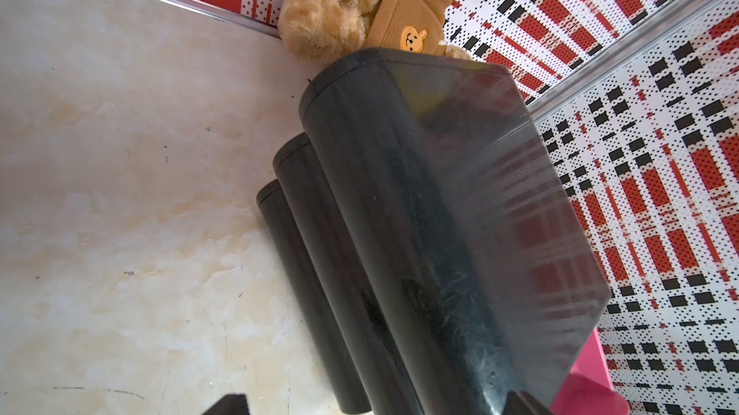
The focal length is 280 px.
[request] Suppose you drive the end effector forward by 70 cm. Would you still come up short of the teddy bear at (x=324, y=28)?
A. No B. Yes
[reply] A. No
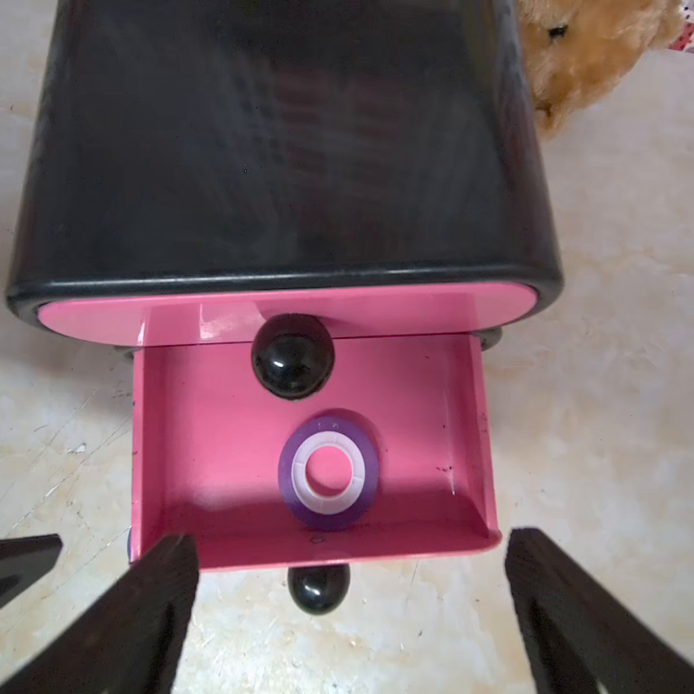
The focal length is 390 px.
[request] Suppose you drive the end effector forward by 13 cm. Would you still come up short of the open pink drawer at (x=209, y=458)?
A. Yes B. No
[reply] B. No
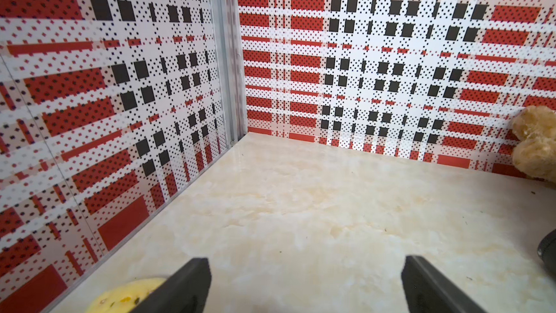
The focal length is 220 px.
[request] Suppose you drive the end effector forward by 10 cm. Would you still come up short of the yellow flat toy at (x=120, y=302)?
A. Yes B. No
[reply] B. No
